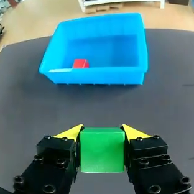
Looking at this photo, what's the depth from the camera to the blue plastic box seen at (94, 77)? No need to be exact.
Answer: 26 cm
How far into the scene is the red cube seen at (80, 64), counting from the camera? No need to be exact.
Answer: 30 cm
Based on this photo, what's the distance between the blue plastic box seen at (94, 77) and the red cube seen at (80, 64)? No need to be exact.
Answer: 6 cm
